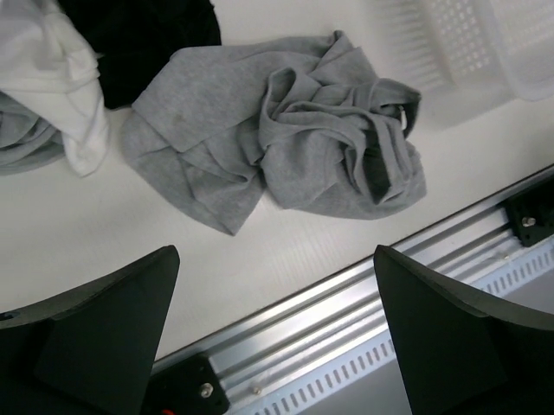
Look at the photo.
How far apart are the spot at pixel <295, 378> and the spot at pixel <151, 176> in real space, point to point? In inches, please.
10.7 inches.

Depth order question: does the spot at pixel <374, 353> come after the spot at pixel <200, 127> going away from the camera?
Yes.

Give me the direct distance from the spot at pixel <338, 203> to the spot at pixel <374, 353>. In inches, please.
7.5 inches.

